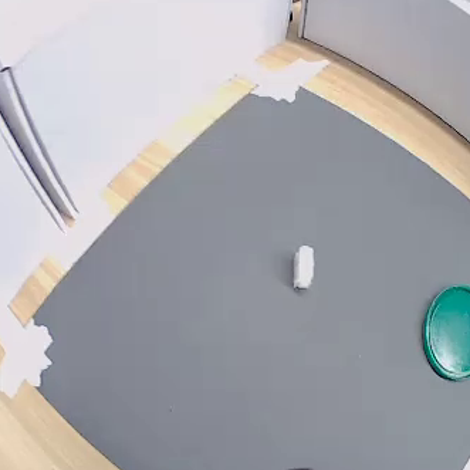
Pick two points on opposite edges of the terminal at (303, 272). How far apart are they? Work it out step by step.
Real size ≈ 3.1 cm
Endpoints: (303, 246), (303, 288)
Size in the image = 288 - 246 = 42 px
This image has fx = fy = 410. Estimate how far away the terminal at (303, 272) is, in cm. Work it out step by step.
Depth = focal length × real size / size in the image = 410 × 3.1 / 42 = 30.3 cm
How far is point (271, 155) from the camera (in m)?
0.356
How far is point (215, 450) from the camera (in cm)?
25.9
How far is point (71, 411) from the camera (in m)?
0.269
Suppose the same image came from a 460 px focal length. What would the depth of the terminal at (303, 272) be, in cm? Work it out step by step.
Depth = focal length × real size / size in the image = 460 × 3.1 / 42 = 34.0 cm
